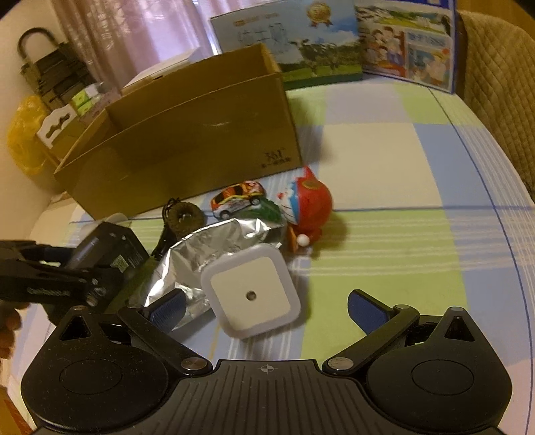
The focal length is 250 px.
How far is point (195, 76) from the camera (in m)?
0.37
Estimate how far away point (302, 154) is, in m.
0.32
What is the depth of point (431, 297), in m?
0.17
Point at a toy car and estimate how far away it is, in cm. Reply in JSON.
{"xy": [236, 197], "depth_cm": 27.8}
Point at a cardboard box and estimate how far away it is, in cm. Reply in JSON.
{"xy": [207, 127], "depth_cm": 24.6}
